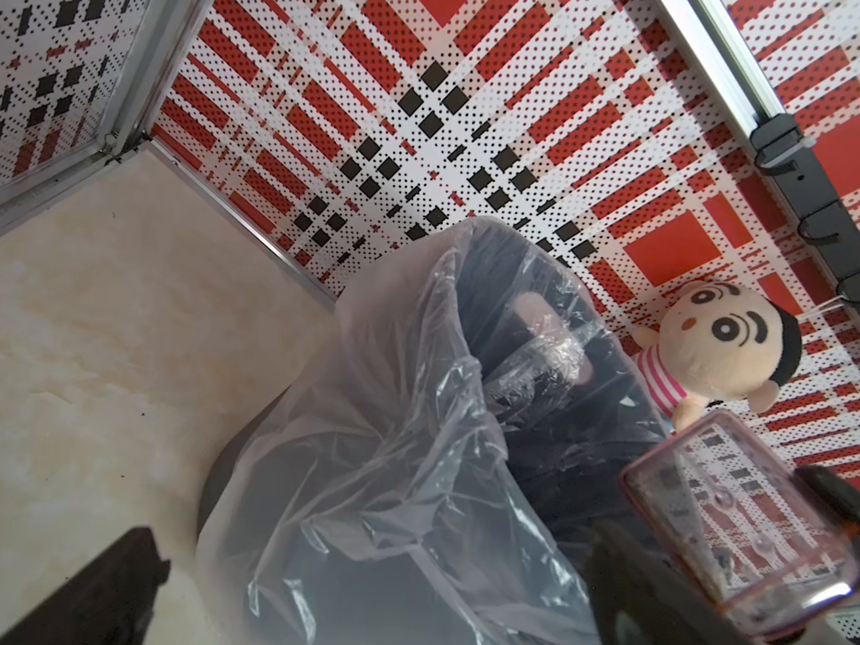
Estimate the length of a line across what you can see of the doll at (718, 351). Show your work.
Actual size: about 11.3 cm
Opposite edges: (703, 282), (729, 398)
Size in pixels = sqrt((729 - 703)^2 + (398 - 282)^2) = 119 px
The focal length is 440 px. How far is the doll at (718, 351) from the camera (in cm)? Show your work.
Distance from the camera = focal length * actual size / size in pixels = 440 * 11.3 / 119 = 41.8 cm
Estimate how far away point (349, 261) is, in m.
0.605
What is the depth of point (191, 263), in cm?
46.8
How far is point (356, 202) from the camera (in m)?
0.547
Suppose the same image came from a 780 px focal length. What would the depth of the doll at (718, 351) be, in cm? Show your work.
Distance from the camera = focal length * actual size / size in pixels = 780 * 11.3 / 119 = 74.1 cm
